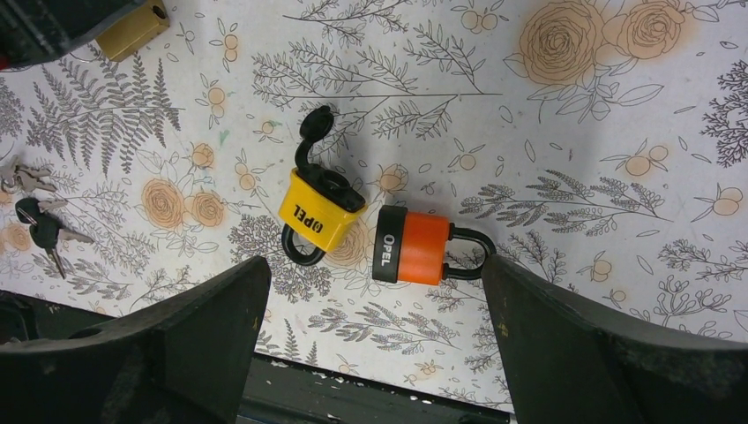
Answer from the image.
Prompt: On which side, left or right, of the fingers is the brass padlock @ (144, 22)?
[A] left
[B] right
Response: A

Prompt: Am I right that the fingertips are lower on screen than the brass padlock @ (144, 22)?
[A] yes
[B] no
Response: A

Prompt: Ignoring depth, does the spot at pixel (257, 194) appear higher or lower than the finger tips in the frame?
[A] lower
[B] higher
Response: B

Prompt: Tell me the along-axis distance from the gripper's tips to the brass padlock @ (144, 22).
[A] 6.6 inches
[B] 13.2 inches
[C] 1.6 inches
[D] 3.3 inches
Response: A

